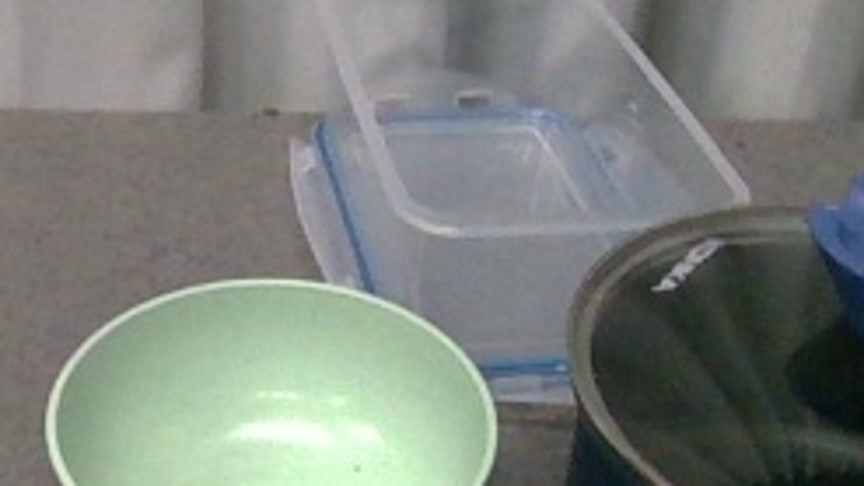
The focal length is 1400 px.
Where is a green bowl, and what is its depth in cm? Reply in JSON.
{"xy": [271, 445], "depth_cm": 47.8}
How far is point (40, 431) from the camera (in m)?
0.502
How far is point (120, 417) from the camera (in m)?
0.455
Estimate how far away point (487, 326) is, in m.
0.506
